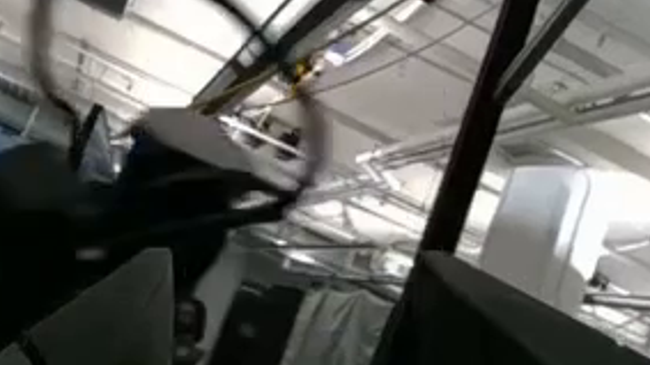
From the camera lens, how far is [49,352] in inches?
2.73

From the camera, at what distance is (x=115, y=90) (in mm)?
4255

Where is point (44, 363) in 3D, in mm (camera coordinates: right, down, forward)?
(-26, 17, 67)

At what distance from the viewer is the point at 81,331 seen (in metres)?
0.075

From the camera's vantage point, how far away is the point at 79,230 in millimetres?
292

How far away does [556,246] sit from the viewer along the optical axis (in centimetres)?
353.9

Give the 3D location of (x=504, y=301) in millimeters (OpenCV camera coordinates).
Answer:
(20, 14, 90)

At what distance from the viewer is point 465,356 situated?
0.299 ft

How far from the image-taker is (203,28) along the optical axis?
3586 mm

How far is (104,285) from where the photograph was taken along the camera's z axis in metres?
0.089

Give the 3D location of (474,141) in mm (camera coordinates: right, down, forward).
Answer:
(131, -38, 692)

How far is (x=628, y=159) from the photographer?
3.412 metres

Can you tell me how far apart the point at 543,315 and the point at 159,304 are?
1.71 inches
